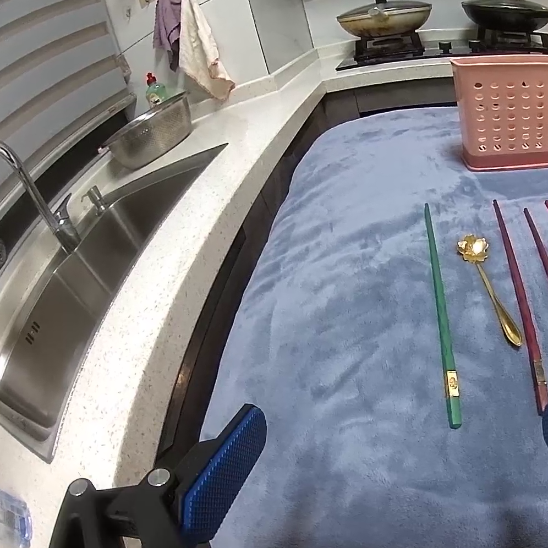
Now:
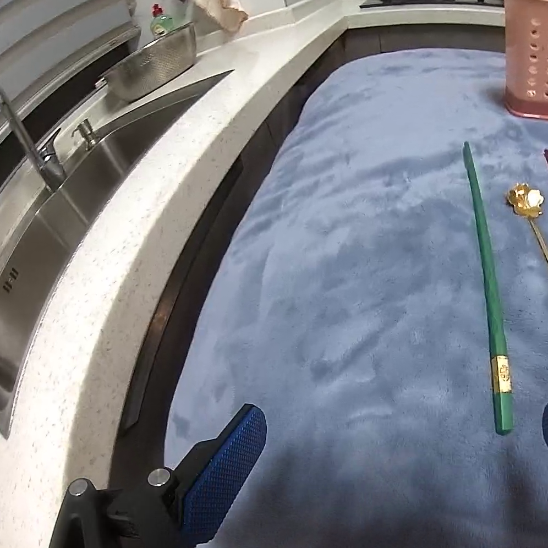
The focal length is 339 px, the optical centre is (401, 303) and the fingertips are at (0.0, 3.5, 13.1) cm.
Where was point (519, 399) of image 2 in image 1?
[467, 402]
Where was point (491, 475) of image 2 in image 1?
[447, 460]
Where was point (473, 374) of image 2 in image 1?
[431, 387]
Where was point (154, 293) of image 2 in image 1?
[183, 343]
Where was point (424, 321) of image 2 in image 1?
[392, 352]
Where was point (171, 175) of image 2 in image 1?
[187, 246]
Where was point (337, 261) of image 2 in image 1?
[326, 312]
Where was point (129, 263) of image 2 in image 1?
[162, 319]
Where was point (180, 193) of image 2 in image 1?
[197, 263]
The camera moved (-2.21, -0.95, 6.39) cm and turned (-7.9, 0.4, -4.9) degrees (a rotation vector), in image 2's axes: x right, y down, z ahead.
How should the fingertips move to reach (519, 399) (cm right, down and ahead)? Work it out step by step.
Same point in image 1: (467, 402)
Lens distortion: too large to triangulate
Estimated depth ~ 16.1 cm
Right of the camera ~ 6.1 cm
Down from the camera ~ 4.9 cm
Offset = (right, down, depth) - fingertips = (6.1, 4.9, 16.1) - (0.0, 3.5, 13.1) = (6.1, 1.4, 3.0) cm
Between the fingers? no
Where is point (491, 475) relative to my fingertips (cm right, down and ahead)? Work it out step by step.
Same point in image 1: (447, 460)
Lens distortion: large, but it mostly cancels out here
Without the rotation = (447, 460) rotated by (7.9, -0.4, 4.9) degrees = (431, 409)
Shift in y = 409 - 475 = -66 px
Pixels from centre = 409 - 303 = 106 px
Depth = (focal length * move down - pixels from centre * move ahead) / shift = (339 * (-0.95) - 106 * 6.39) / (-66) = (-322.05 - 677.34) / (-66) = -999.39 / (-66) = 15.1 cm
Right of the camera ~ 4.5 cm
Down from the camera ~ 8.6 cm
Offset = (right, down, depth) - fingertips = (4.5, 8.6, 15.1) - (0.0, 3.5, 13.1) = (4.5, 5.1, 2.0) cm
Between the fingers? no
